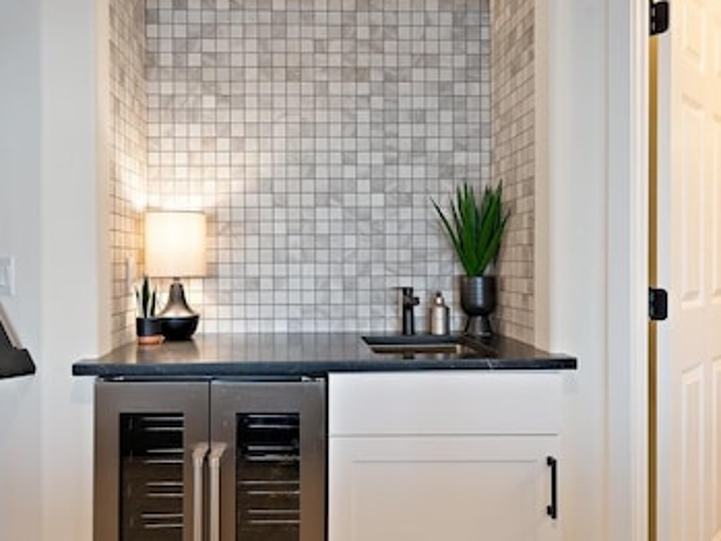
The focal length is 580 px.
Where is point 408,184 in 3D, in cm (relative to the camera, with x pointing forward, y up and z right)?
(229, 34, 18)

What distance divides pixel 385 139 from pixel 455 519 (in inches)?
54.3

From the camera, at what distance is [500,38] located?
2169 millimetres

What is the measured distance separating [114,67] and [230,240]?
2.43ft

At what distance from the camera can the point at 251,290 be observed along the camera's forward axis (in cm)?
222

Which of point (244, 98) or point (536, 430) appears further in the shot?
point (244, 98)

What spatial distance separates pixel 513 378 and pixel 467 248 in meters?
0.62

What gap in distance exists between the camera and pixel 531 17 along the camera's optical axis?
1.89 metres

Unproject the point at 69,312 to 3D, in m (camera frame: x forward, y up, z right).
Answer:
(1.57, -0.12, -0.83)

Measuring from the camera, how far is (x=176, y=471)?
1569mm

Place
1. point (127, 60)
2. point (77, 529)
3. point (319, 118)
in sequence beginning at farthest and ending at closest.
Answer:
point (319, 118)
point (127, 60)
point (77, 529)

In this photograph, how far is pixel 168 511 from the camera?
1.58 m

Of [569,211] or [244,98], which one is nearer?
[569,211]

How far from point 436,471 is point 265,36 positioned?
167cm

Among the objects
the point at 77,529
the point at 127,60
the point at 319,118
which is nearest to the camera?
the point at 77,529

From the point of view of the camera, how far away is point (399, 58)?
7.45ft

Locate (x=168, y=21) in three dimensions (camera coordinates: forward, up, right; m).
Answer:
(2.14, 0.95, -0.74)

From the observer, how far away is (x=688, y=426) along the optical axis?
6.03ft

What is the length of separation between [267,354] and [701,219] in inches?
55.6

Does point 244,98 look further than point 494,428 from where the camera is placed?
Yes

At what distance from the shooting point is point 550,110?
1.74 metres

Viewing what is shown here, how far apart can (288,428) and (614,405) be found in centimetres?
92

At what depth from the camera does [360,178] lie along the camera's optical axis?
227 centimetres
